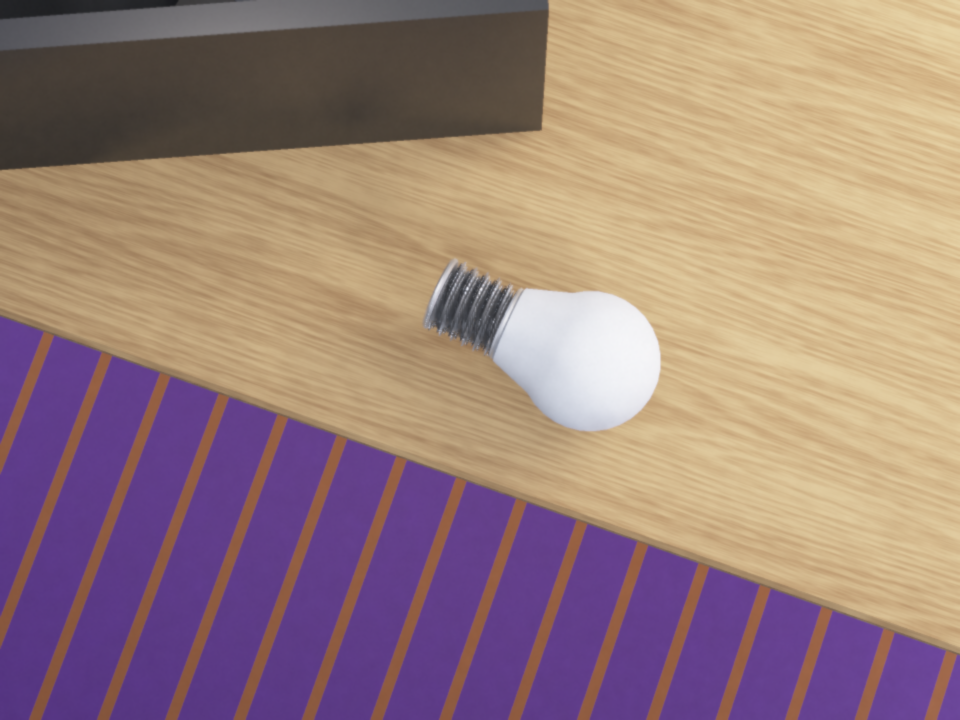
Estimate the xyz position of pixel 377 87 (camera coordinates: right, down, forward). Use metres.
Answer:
(-0.031, -0.083, 0.458)

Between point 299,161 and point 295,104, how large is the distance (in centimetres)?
5.2

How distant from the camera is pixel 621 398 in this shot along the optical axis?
470mm

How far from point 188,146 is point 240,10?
0.374 ft

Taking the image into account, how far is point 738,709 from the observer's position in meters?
1.283

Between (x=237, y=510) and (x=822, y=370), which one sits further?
(x=237, y=510)

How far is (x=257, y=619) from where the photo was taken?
130.2cm

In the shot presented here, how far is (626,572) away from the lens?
4.262ft

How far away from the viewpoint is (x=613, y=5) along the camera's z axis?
1.721 ft

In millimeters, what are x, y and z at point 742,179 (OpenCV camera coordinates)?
(90, -62, 516)

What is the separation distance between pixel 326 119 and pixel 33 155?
0.103 m

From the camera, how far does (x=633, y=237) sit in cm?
51.5

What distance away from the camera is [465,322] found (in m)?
0.479

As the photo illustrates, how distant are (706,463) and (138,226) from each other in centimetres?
21.1

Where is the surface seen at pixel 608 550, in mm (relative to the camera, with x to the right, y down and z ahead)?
(111, 165, 1302)

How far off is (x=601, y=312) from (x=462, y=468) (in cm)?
7.7

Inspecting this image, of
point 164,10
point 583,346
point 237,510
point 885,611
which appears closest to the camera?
point 164,10

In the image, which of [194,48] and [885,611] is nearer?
[194,48]

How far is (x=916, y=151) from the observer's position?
51.6 centimetres

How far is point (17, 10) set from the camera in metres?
0.475

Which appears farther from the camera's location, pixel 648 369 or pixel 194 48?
pixel 648 369

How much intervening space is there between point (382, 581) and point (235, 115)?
0.869 metres

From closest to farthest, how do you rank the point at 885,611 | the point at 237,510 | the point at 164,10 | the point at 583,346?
the point at 164,10, the point at 583,346, the point at 885,611, the point at 237,510
